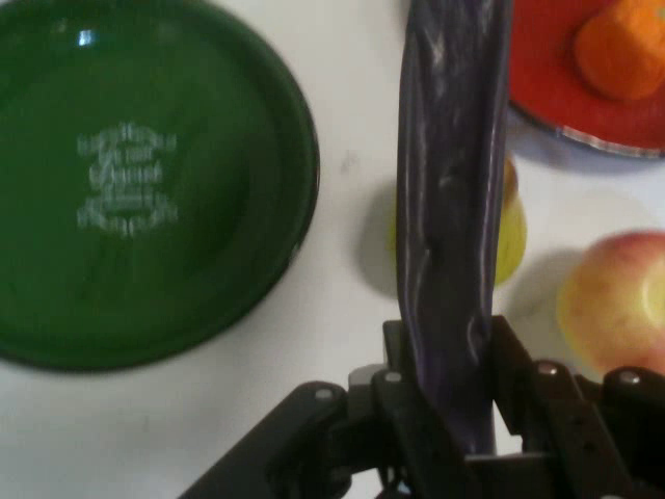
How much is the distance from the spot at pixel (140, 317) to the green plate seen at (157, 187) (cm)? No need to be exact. about 8 centimeters
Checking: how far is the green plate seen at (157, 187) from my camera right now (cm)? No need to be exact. about 36 centimeters
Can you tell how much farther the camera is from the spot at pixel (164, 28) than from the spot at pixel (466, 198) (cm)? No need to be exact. about 21 centimeters
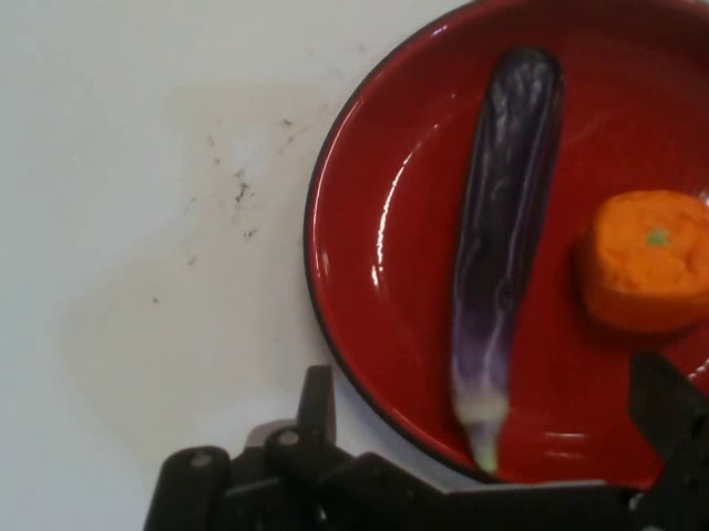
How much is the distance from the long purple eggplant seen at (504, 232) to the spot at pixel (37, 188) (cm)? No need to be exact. about 29 centimeters
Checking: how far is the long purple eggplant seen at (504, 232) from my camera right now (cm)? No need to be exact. about 30 centimeters
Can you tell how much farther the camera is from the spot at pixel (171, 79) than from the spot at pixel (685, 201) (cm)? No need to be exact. about 14 centimeters
